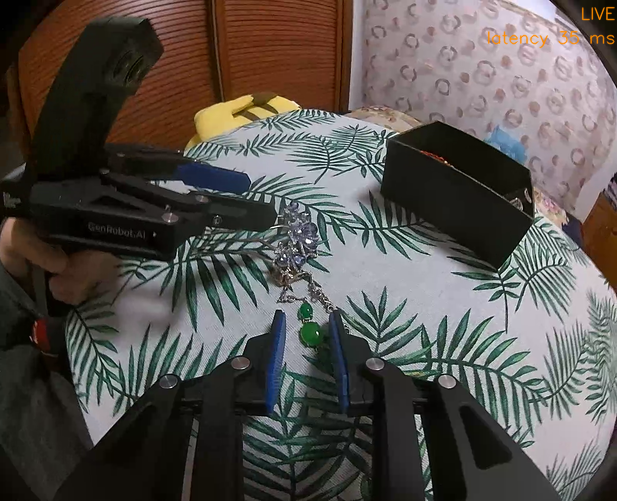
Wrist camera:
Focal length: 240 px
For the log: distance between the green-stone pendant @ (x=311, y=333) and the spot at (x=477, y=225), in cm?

14.3 cm

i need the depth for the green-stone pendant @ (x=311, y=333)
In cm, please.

12.4 cm

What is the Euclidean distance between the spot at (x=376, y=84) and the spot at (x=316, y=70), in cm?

117.4 cm

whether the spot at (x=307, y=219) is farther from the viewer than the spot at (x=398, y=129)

No

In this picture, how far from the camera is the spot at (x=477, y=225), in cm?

14.3 cm

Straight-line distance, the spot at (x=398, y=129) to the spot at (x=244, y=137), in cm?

104.7 cm

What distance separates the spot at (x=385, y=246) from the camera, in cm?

16.5 cm

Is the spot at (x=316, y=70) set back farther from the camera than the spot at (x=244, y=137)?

Yes

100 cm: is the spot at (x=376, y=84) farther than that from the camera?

Yes

